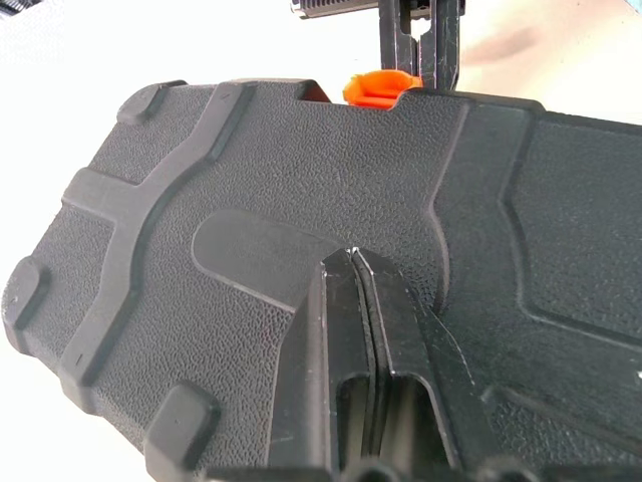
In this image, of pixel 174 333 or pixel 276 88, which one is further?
pixel 276 88

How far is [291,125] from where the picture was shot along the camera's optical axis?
0.460ft

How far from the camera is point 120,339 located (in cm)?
13.1

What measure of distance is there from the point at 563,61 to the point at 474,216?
122 mm

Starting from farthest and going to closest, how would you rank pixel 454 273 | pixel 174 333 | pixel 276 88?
pixel 276 88 → pixel 174 333 → pixel 454 273

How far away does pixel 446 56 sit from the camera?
14.9 cm

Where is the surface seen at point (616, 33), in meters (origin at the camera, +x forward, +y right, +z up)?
(0.171, 0.127, 0.090)

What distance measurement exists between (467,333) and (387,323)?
3.6 centimetres

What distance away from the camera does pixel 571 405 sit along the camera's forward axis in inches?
3.16

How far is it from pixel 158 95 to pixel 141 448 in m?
0.145

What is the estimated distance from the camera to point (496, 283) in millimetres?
96

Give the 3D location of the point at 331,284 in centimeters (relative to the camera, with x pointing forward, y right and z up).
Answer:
(8.2, 0.2, -0.9)

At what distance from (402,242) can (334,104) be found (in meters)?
0.057

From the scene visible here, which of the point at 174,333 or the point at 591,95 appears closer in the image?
the point at 174,333

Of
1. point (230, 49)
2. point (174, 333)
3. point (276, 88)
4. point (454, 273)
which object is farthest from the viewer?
point (230, 49)

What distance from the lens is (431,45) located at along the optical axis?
5.86 inches

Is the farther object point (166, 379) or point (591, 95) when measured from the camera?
point (591, 95)

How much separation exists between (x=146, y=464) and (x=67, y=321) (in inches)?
2.65

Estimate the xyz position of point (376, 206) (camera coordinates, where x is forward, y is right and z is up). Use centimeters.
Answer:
(12.1, 1.7, 1.1)

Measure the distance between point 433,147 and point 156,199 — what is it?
99 millimetres

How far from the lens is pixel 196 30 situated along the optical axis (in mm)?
283

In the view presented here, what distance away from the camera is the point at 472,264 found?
98 mm

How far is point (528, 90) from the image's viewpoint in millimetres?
173
